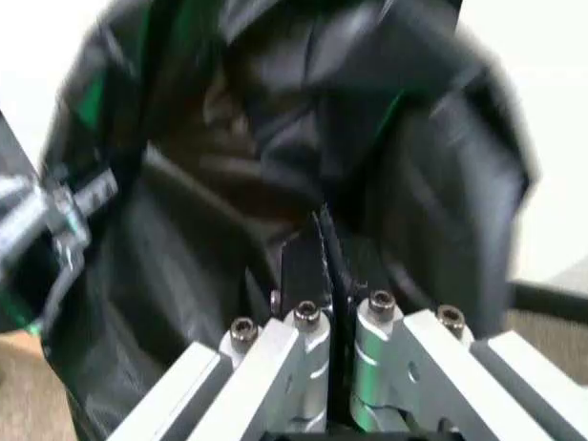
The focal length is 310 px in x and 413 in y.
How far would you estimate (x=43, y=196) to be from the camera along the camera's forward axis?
0.562 ft

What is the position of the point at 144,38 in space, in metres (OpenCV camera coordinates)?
(-0.089, -0.081, 0.182)

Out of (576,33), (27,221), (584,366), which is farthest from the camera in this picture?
(584,366)

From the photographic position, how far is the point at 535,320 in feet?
1.781

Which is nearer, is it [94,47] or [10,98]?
[94,47]

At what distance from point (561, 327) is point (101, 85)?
706mm

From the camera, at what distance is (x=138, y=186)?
0.227 meters

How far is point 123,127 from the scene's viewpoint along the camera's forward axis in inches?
8.26

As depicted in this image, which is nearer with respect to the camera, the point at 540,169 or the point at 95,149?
the point at 95,149

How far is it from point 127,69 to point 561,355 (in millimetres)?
679

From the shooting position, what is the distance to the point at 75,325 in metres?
0.196

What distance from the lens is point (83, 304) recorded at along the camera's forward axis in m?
0.201

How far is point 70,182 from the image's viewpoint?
197 millimetres

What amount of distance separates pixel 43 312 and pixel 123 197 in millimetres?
77

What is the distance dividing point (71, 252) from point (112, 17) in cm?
10.8

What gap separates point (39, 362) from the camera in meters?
0.495

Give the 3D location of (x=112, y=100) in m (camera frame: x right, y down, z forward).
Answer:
(-0.117, -0.058, 0.196)

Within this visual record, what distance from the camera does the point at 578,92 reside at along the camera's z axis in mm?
348

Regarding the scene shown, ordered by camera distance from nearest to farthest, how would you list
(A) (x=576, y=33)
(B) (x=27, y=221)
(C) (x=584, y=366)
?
(B) (x=27, y=221), (A) (x=576, y=33), (C) (x=584, y=366)

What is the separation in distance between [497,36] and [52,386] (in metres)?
0.725

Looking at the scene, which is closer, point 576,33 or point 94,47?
point 94,47

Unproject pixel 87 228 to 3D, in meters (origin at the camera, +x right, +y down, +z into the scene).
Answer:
(-0.136, 0.004, 0.200)
